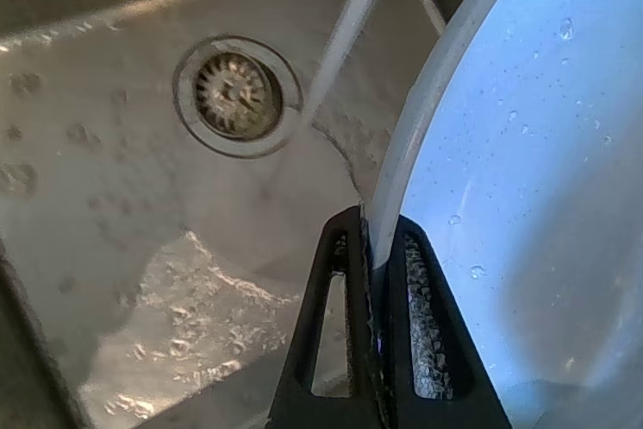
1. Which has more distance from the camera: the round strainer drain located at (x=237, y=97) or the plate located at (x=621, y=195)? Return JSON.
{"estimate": "round strainer drain"}
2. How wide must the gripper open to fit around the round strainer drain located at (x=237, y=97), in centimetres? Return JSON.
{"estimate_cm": 11.3}
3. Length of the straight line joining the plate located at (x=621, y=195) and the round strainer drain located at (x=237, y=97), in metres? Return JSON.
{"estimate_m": 0.396}
